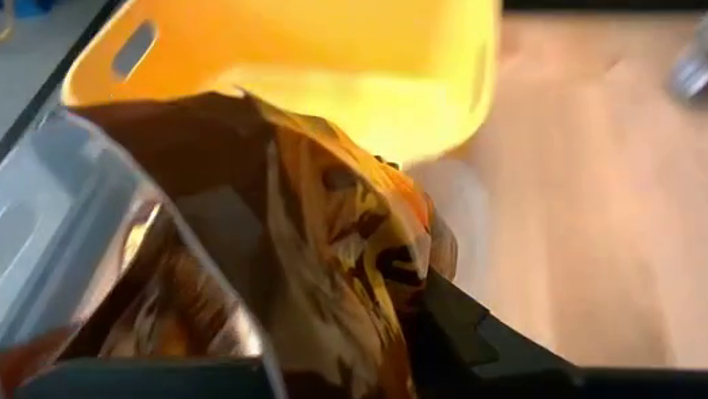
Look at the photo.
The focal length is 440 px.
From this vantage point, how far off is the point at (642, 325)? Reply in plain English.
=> The point at (642, 325) lies at roughly 214 millimeters from the camera.
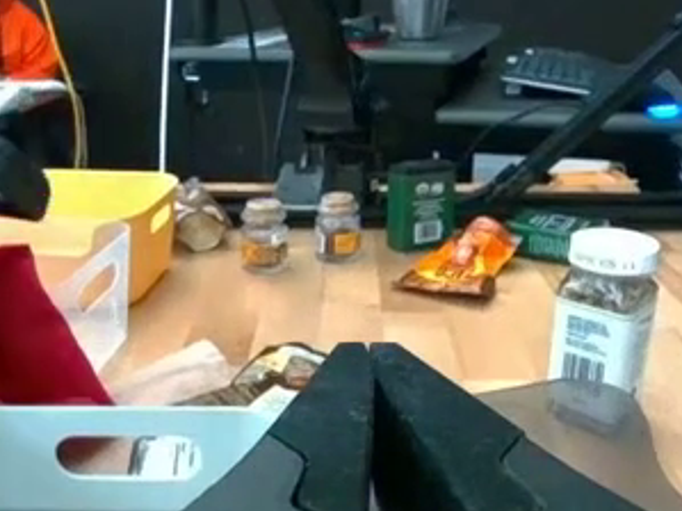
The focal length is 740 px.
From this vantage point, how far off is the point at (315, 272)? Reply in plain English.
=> The point at (315, 272) lies at roughly 646 millimeters from the camera.
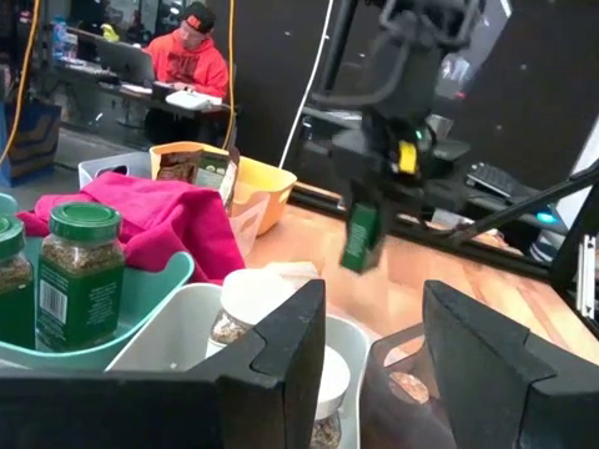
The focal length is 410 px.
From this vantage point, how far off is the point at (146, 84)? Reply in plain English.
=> The point at (146, 84) lies at roughly 2402 millimeters from the camera.
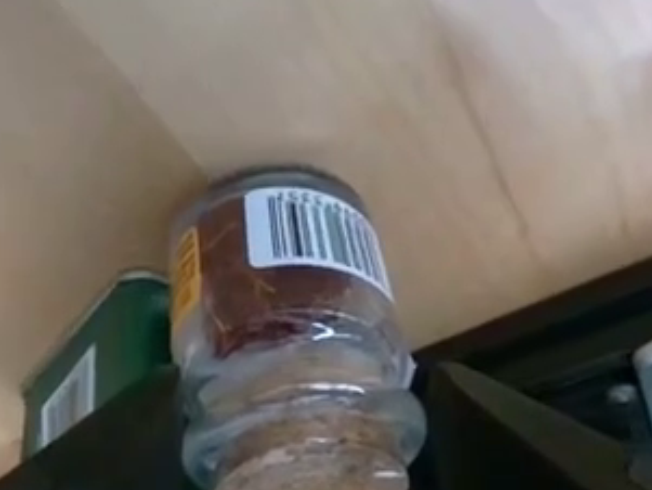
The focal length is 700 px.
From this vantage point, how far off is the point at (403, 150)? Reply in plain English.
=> The point at (403, 150) lies at roughly 136 millimeters from the camera.
